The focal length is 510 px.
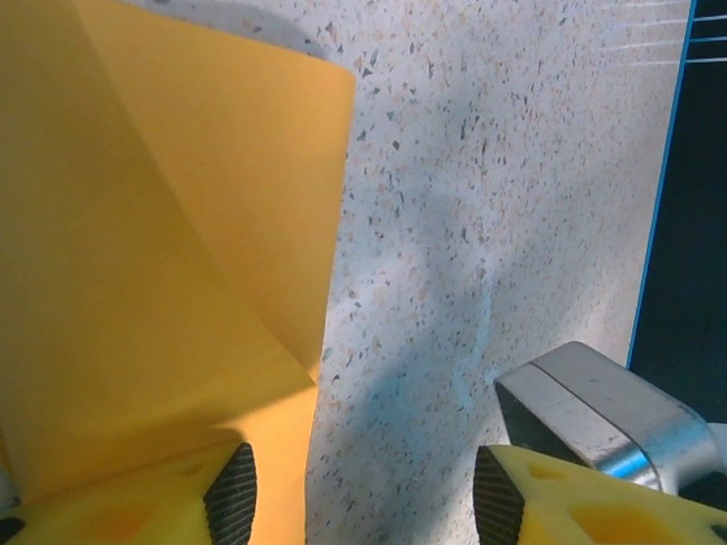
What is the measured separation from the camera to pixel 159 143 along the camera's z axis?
0.07 m

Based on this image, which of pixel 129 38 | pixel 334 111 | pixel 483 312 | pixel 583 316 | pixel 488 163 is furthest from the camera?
pixel 583 316

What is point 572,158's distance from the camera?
24.2 centimetres

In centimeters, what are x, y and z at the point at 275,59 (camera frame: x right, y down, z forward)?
(-1.5, -3.6, 8.6)

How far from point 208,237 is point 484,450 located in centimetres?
5.8

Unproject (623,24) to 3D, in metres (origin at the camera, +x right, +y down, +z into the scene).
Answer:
(0.137, -0.131, 0.269)

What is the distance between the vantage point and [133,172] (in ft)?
0.23

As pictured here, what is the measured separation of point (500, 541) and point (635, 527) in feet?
0.07

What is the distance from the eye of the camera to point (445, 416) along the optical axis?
17.9 centimetres

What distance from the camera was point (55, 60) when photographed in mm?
60

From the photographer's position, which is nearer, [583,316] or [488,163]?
[488,163]

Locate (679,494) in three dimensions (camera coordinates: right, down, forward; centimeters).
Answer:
(5.4, 3.8, 8.6)

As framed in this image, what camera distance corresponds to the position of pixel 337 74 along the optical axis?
0.330ft

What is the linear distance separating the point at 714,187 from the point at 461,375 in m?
0.49

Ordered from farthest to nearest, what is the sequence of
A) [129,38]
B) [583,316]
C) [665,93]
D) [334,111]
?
[665,93], [583,316], [334,111], [129,38]

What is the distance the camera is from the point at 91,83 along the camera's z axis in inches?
2.52

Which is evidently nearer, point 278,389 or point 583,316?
point 278,389

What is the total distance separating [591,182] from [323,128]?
0.733ft

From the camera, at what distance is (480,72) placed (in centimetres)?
15.2

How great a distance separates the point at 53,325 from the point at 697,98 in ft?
2.00

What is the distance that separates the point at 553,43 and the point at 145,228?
179 millimetres

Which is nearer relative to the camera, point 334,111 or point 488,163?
point 334,111

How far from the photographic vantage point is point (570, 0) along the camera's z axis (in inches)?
7.89
